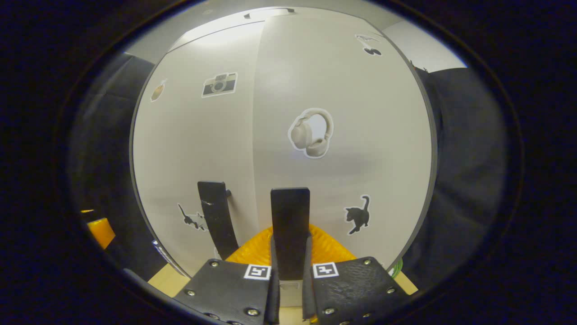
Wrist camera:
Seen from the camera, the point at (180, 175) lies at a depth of 14 cm.
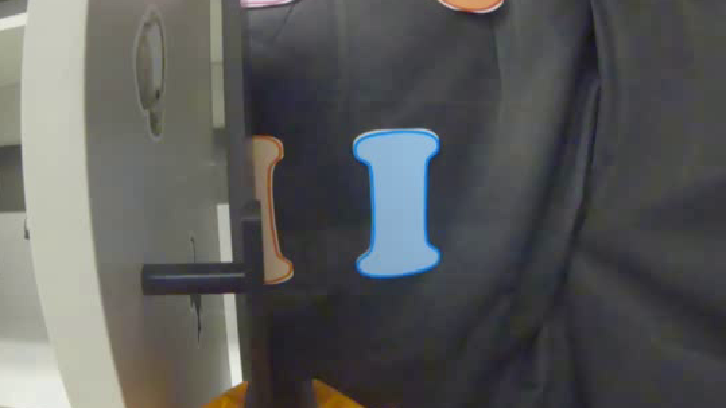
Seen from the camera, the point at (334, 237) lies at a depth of 75 cm.
